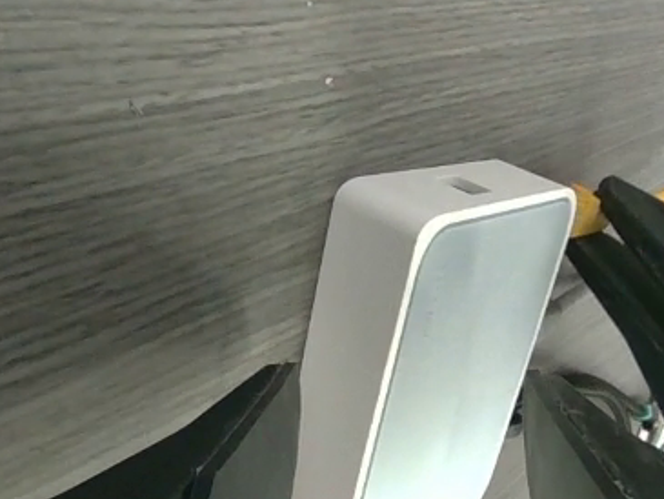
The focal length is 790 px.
The depth of pixel (x=290, y=345) is 17 centimeters.
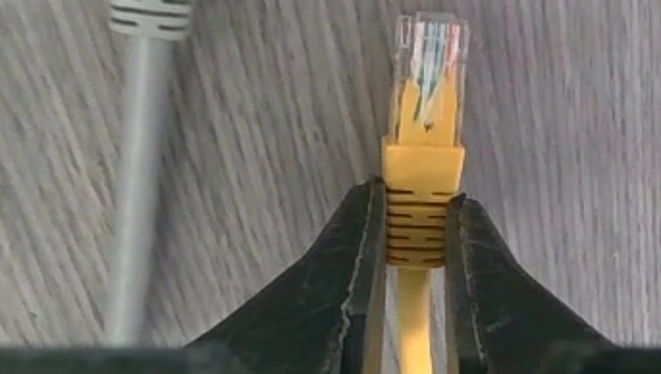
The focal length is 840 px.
The depth of pixel (x=10, y=361) is 4 centimeters.
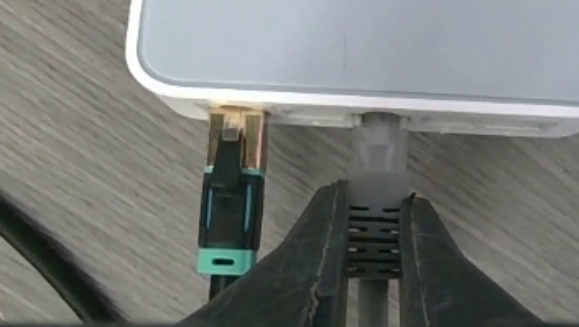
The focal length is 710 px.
The depth of pixel (x=347, y=28) is 15 centimeters.
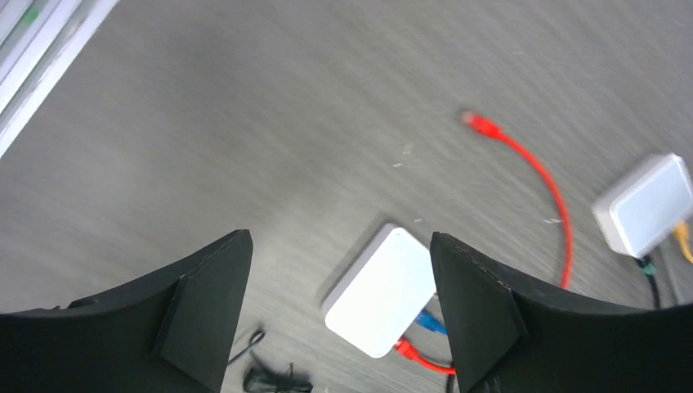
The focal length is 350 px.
The depth of pixel (x=444, y=300) is 13 centimeters.
